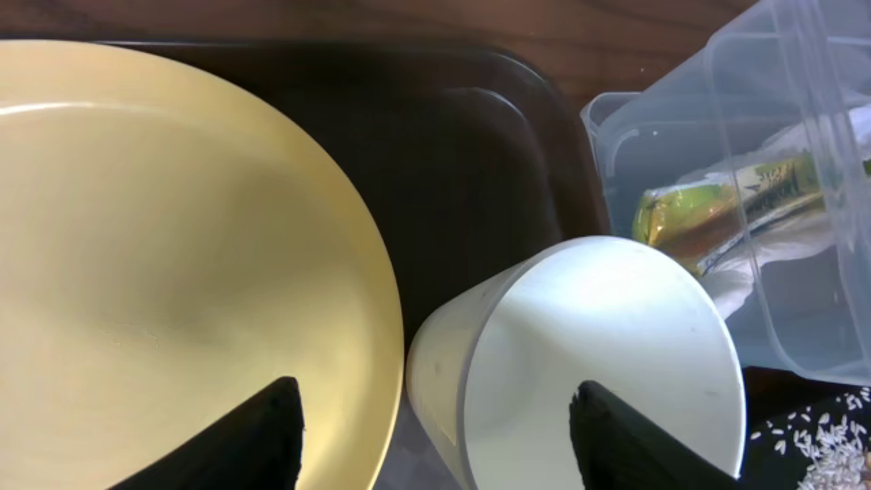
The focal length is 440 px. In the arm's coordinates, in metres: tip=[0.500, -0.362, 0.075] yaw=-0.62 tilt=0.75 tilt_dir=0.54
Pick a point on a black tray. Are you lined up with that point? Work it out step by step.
Black tray: pixel (445, 128)
Spot straight below the gripper: (434, 401)
Error right in the picture ≈ 0.029 m
Error up in the picture ≈ 0.103 m
Picture right, in the arm's axes = (cos(yaw), sin(yaw)) = (cos(-0.62), sin(-0.62)) = (0.814, -0.581)
Picture up, in the arm's axes = (-sin(yaw), cos(yaw)) = (0.581, 0.814)
Move = error right × picture right + error up × picture up = 0.029 × (0.814, -0.581) + 0.103 × (0.581, 0.814) = (0.083, 0.067) m
New position = tip + move = (0.500, -0.362) + (0.083, 0.067) = (0.583, -0.295) m
Length of the move = √(0.083² + 0.067²) = 0.107 m
Lined up (within 0.02 m)? 0.107 ≥ 0.02, so no
